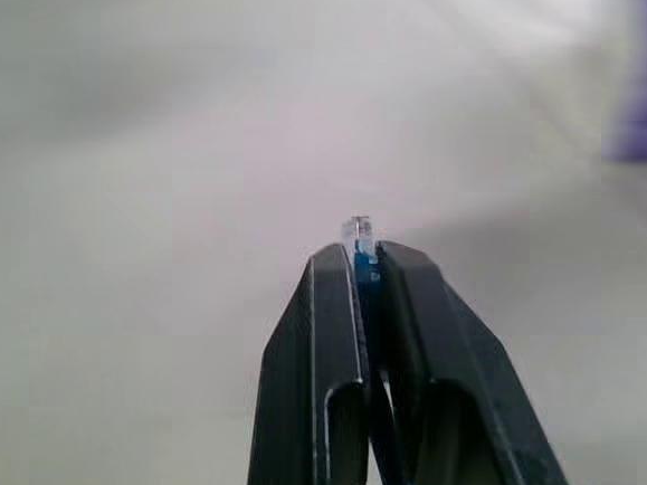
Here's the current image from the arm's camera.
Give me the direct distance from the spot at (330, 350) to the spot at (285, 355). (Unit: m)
About 0.007m.
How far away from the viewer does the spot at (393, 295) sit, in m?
About 0.072m.
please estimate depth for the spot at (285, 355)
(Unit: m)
About 0.064m.
